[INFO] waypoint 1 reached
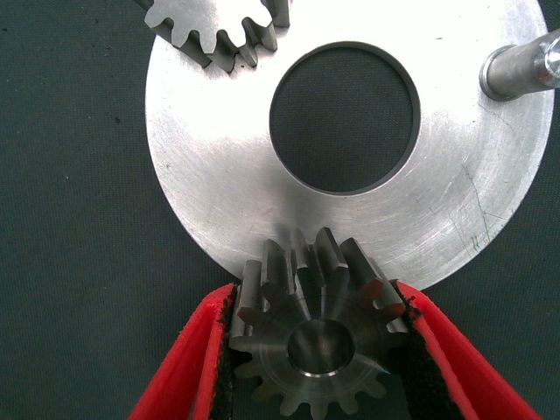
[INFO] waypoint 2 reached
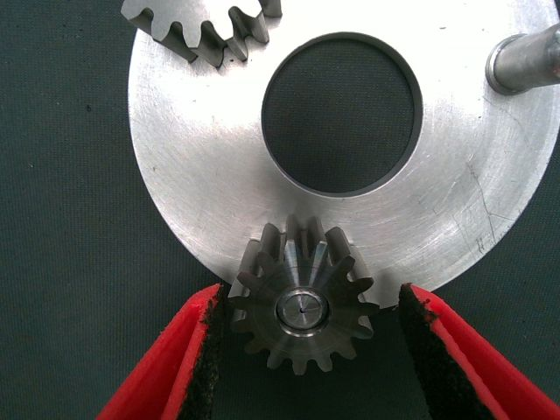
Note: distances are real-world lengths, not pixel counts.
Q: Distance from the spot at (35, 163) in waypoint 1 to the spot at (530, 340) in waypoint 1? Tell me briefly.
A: My estimate is 20.9cm.
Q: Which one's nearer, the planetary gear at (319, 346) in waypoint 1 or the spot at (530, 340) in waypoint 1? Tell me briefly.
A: Looks like the planetary gear at (319, 346) in waypoint 1.
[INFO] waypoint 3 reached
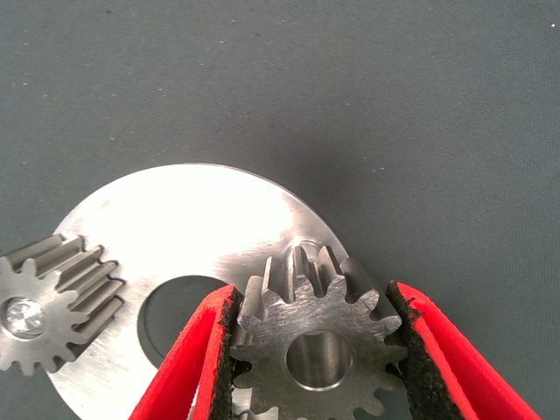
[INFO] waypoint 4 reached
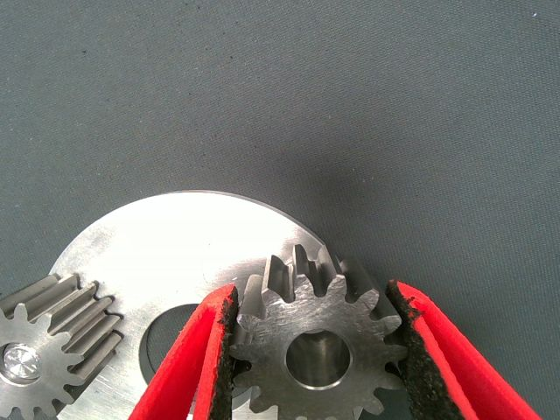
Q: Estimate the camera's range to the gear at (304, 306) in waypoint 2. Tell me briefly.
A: I'd estimate 9.3cm.
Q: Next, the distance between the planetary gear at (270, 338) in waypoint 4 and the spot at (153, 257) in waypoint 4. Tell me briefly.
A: Straight line: 7.3cm.
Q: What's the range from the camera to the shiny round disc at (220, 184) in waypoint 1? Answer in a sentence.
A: The camera is 12.2cm from the shiny round disc at (220, 184) in waypoint 1.
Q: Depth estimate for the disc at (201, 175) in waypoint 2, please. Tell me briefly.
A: The depth is 11.5cm.
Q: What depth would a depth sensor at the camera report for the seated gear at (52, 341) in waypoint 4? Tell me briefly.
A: Close to 10.8cm.
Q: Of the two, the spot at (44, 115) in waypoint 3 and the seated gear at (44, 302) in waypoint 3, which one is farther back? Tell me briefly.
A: That would be the spot at (44, 115) in waypoint 3.
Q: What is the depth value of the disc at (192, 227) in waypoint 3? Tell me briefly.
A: It's about 13.2cm away.
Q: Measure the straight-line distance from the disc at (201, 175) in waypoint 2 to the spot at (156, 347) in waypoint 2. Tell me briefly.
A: Close to 6.1cm.
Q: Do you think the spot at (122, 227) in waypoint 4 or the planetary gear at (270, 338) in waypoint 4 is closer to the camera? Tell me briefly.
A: Going with the planetary gear at (270, 338) in waypoint 4.
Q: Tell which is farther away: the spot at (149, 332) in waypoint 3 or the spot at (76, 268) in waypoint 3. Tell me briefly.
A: The spot at (149, 332) in waypoint 3 is deeper.
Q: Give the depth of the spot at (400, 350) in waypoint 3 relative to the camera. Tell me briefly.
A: I'd estimate 7.8cm.
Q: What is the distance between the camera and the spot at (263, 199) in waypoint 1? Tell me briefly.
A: The camera is 12.3cm from the spot at (263, 199) in waypoint 1.
